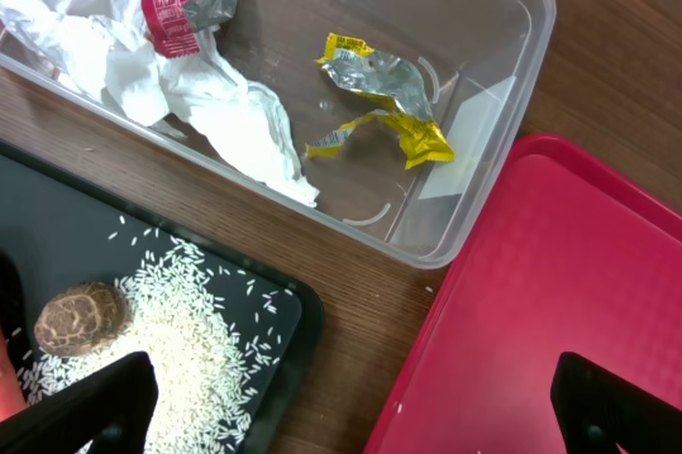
> How far laterally do the gripper fingers have to travel to be aligned with the red tray at 589,276?
19.6 cm right
> How much reach is still needed along the approach axis to get level with the red tray at 589,276?
about 22.2 cm
